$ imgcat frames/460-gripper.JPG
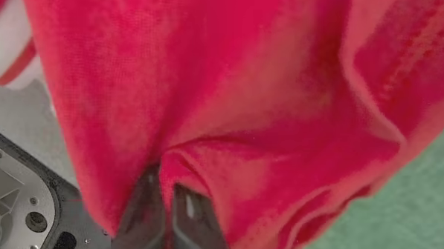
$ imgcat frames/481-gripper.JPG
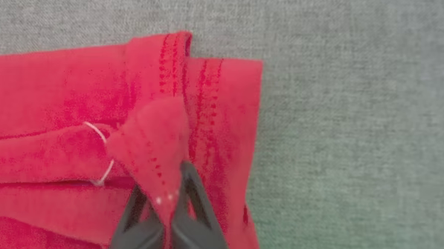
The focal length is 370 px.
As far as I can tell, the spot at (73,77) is twelve centimetres from the camera.
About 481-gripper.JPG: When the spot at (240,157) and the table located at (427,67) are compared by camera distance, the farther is the table located at (427,67).
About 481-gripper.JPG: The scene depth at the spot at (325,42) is fourteen centimetres.
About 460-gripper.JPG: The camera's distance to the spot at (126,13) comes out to eight centimetres.
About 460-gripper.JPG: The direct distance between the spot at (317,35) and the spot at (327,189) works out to four centimetres.
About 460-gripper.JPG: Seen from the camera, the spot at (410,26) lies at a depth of seven centimetres.
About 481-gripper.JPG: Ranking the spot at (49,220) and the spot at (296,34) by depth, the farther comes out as the spot at (296,34).
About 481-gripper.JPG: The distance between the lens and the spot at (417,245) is twelve centimetres.
